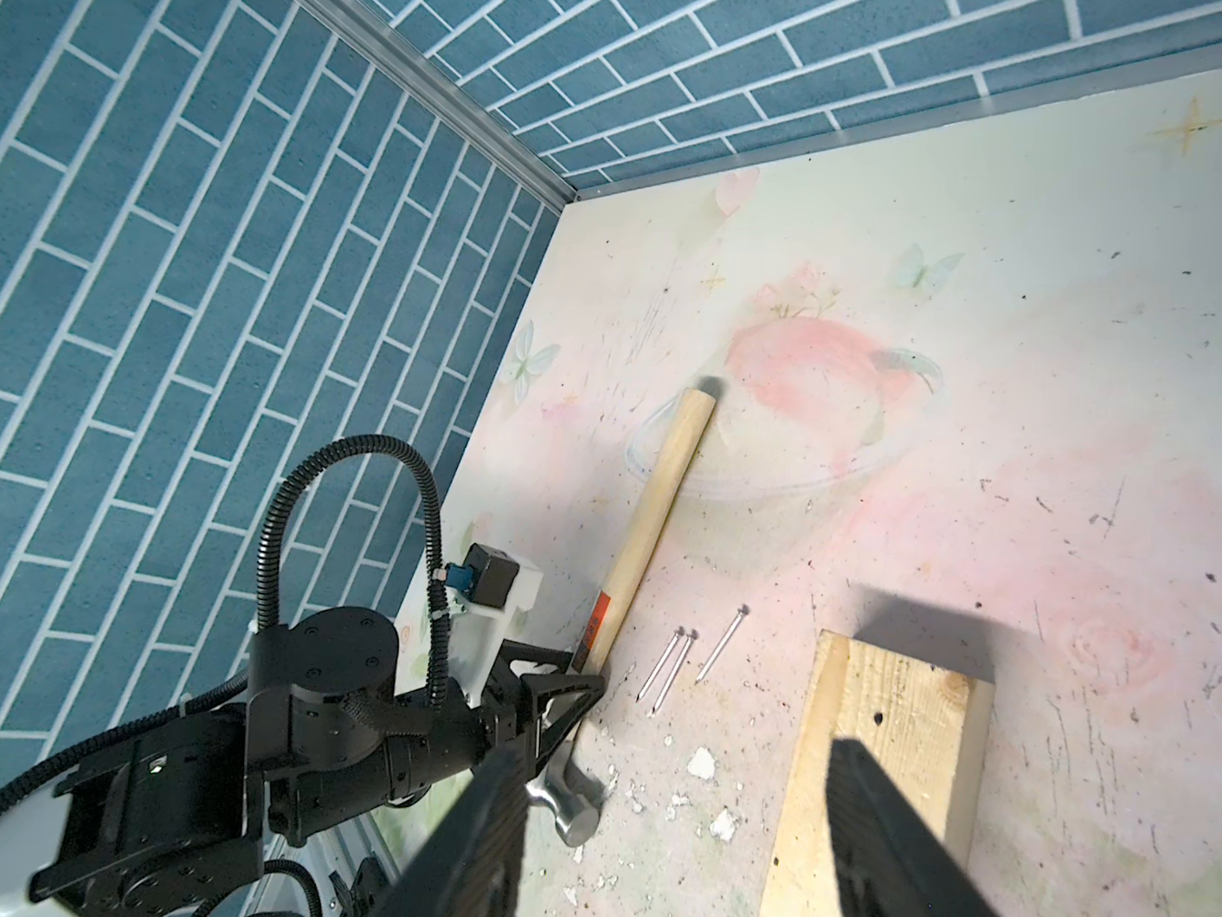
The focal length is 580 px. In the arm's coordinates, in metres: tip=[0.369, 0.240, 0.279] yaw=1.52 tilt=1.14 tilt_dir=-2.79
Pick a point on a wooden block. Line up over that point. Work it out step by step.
Wooden block: at (886, 700)
Going straight down, the gripper lands at: (1035, 790)
Offset right in the image ≈ -0.048 m
Offset up in the image ≈ 0.036 m
Image right, in the arm's axes = (cos(yaw), sin(yaw)) = (cos(1.52), sin(1.52)) = (0.051, 0.999)
Image up, in the arm's axes = (-sin(yaw), cos(yaw)) = (-0.999, 0.051)
Move = offset right · image right + offset up · image up = -0.048 · (0.051, 0.999) + 0.036 · (-0.999, 0.051) = (-0.038, -0.046) m
Goal = tip + move = (0.369, 0.240) + (-0.038, -0.046) = (0.331, 0.194) m
Distance to move = √((-0.038)² + (-0.046)²) = 0.060 m
Already lined up (within 0.02 m)? 0.060 ≥ 0.02, so no
